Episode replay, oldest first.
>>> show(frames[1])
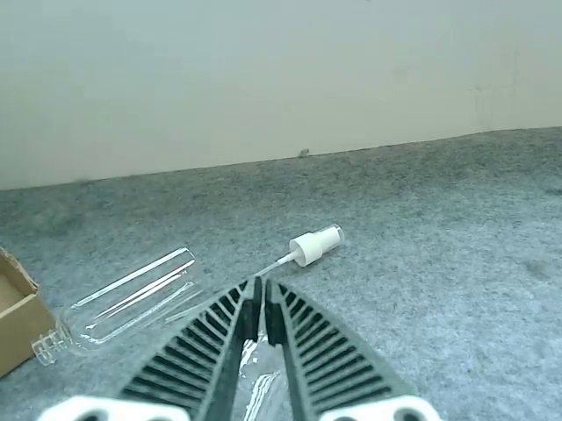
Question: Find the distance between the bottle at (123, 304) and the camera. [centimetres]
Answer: 30

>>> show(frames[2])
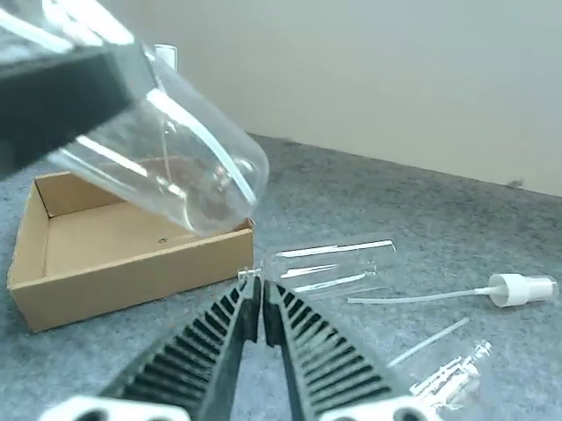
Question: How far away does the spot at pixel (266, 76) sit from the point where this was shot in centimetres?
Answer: 49

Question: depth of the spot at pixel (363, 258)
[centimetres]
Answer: 32

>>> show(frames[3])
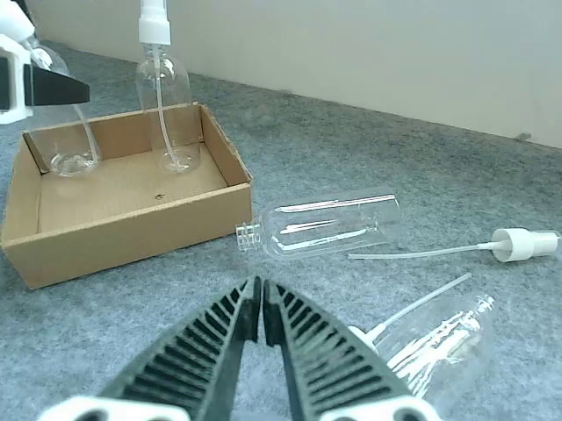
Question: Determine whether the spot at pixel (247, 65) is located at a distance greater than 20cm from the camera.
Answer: Yes.

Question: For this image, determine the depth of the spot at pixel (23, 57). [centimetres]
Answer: 22

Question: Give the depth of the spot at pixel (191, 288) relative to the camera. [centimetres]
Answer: 26

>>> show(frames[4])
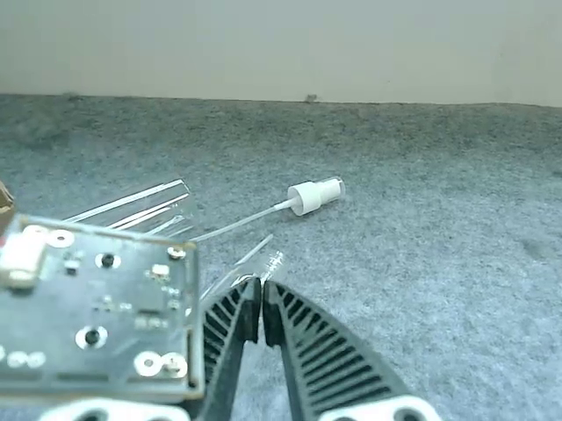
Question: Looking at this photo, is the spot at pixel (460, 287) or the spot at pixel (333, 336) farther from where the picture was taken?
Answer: spot at pixel (460, 287)

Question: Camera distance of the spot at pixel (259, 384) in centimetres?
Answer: 20

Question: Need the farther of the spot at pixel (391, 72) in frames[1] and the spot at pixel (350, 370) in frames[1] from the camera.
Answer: spot at pixel (391, 72) in frames[1]

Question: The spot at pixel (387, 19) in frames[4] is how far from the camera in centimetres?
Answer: 39

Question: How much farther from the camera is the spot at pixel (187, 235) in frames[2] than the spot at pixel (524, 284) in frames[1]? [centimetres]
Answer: 7

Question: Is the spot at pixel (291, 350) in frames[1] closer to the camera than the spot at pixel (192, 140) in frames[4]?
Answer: Yes.

